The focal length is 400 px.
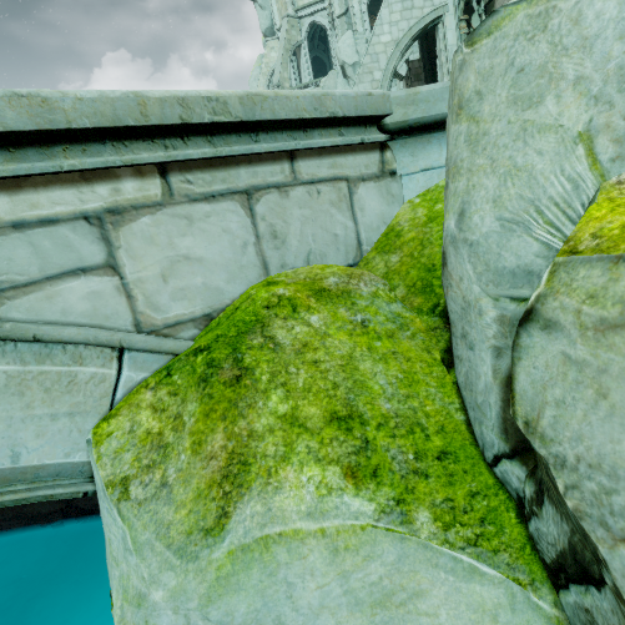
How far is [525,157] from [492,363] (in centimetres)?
76

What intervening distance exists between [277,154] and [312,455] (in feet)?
6.13

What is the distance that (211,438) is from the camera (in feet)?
5.73

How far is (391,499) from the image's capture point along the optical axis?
1.57m

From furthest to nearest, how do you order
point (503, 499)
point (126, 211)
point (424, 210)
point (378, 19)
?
point (378, 19)
point (424, 210)
point (126, 211)
point (503, 499)

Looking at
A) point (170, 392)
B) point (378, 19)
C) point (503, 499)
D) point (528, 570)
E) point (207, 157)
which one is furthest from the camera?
point (378, 19)

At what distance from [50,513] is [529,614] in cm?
841

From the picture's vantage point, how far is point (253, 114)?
236 centimetres

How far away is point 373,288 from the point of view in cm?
243

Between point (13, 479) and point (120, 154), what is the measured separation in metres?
1.63

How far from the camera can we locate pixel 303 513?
1541 millimetres

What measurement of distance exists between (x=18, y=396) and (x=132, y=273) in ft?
2.47

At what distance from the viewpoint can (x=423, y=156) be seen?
10.3 feet

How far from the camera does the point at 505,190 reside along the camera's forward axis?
53.4 inches

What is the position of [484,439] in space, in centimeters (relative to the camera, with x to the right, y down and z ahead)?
(75, 55, 166)

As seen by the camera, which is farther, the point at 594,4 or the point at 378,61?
the point at 378,61

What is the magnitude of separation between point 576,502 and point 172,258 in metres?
2.13

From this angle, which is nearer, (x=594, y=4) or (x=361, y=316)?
(x=594, y=4)

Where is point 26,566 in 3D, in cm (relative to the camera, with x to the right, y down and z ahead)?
(-483, 434, 715)

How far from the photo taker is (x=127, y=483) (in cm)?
173

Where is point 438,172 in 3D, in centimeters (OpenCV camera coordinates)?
(103, -113, 318)

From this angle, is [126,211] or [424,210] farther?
[424,210]

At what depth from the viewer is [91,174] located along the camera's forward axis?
6.77ft
